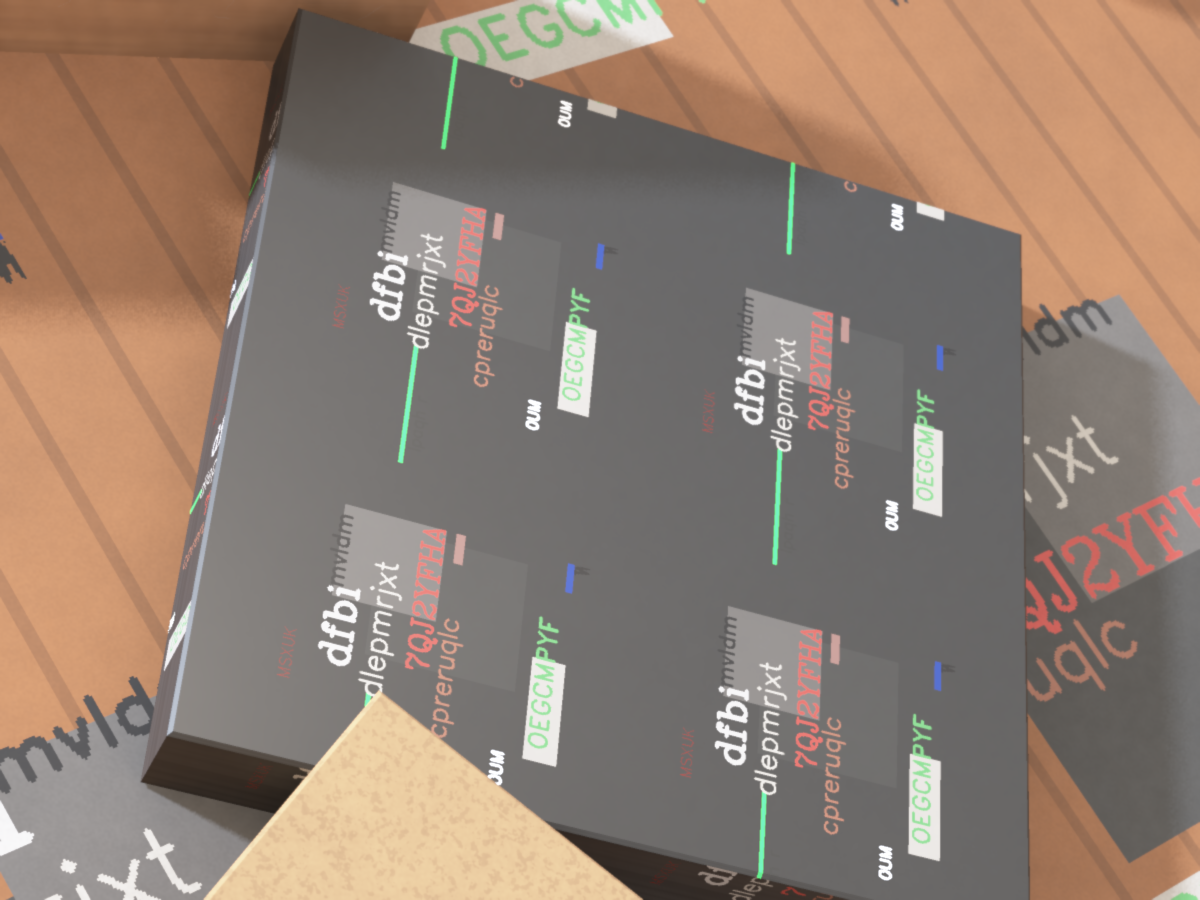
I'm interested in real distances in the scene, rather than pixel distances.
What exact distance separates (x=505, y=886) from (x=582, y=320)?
0.498 feet

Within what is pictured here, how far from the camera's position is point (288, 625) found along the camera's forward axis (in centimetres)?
51.7

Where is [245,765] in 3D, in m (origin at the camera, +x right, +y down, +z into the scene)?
(-0.064, 0.057, 0.505)

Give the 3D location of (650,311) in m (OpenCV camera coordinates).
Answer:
(0.011, -0.029, 0.587)

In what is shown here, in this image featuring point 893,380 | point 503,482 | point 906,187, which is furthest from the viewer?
point 906,187

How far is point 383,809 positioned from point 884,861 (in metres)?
0.119

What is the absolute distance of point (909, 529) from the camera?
0.583 metres

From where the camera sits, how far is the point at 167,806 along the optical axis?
1.686 feet

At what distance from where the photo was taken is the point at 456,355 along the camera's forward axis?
563mm

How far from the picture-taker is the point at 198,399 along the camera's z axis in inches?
22.10

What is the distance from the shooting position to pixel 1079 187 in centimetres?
68.6

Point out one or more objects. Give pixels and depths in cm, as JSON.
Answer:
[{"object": "box", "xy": [612, 487], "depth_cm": 56.0}]

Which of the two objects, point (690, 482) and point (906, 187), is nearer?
point (690, 482)

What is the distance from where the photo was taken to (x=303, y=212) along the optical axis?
0.567 m

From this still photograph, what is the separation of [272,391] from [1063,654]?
0.608 feet

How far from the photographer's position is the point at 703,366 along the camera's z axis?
1.919 ft

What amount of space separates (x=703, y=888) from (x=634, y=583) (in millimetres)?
61

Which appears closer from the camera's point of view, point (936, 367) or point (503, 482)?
point (503, 482)
